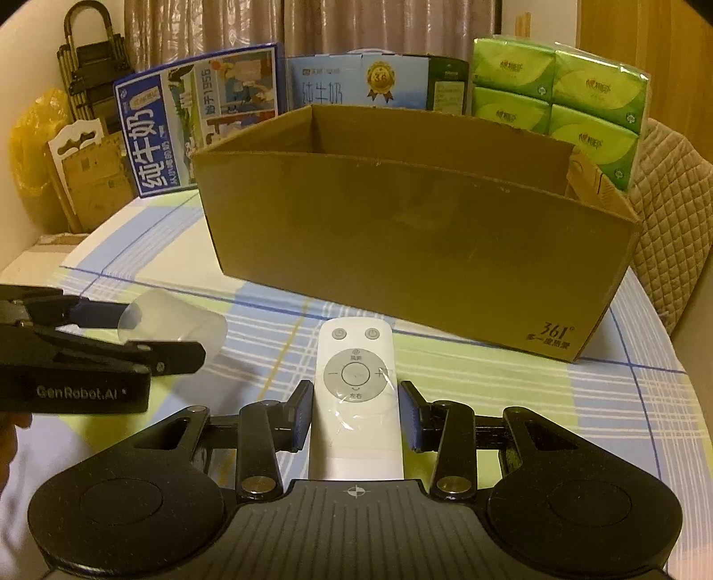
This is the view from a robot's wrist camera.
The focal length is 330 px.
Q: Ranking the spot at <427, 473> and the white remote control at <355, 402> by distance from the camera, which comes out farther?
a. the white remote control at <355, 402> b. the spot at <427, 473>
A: b.
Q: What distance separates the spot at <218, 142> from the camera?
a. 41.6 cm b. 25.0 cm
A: b.
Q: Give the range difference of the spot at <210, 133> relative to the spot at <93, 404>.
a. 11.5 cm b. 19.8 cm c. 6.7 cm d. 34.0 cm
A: d.
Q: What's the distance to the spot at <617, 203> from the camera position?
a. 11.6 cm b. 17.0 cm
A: b.
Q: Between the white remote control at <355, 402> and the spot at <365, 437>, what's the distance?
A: 1.6 cm
